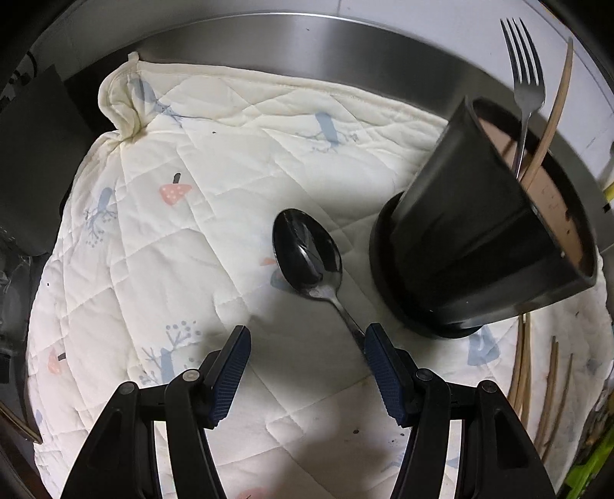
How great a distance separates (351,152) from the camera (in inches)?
7.35

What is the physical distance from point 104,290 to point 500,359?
31.6 cm

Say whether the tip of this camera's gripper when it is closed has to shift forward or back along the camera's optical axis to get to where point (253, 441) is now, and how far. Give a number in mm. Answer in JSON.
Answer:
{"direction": "back", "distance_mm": 23}

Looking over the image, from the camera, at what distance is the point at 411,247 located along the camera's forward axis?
0.113 metres

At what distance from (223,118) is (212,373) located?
0.699 feet

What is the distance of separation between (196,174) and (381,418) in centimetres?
22.1

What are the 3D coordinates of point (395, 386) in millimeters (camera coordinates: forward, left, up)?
(76, -32, -44)

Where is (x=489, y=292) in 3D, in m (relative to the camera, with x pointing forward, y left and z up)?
(0.076, -0.075, -0.011)

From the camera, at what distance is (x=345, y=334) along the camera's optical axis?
13.6 centimetres

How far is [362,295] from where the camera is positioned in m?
0.145

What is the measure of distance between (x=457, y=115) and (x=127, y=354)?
221mm

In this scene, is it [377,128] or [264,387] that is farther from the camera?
[377,128]

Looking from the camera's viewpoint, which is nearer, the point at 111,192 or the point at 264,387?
the point at 264,387

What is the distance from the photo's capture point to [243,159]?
174mm

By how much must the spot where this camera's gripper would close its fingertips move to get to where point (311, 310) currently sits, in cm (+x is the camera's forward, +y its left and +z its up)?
(0.9, -0.2, 0.9)

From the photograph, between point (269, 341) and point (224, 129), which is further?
point (224, 129)

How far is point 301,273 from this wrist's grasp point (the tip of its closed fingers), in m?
0.031

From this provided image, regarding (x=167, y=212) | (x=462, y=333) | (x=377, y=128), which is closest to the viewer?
(x=462, y=333)

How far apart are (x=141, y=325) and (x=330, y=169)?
0.180 meters

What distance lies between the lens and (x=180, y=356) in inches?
4.76

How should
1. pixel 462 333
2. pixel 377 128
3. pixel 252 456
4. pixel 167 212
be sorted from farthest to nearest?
pixel 377 128
pixel 167 212
pixel 462 333
pixel 252 456

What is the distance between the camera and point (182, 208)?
0.508 ft

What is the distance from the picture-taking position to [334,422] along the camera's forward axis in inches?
4.57

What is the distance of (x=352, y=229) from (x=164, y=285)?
0.133 metres

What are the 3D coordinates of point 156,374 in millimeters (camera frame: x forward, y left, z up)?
(114, 94, -67)

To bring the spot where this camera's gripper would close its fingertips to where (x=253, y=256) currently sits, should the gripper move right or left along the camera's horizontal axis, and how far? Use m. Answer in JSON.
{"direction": "left", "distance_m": 0.034}

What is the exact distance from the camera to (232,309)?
13.5cm
